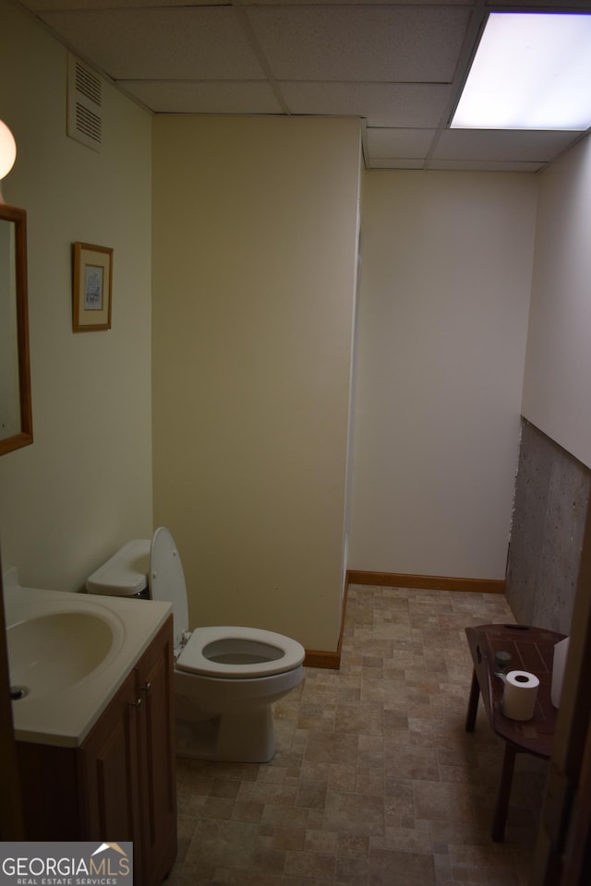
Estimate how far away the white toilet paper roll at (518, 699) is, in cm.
219.5
